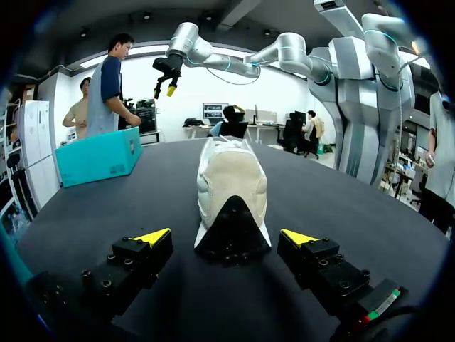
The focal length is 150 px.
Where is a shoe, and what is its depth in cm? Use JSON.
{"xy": [232, 234], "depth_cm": 13.4}
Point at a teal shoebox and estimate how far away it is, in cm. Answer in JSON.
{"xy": [106, 156], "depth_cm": 34.9}
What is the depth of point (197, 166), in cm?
47.4
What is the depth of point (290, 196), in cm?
28.9
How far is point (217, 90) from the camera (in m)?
2.993
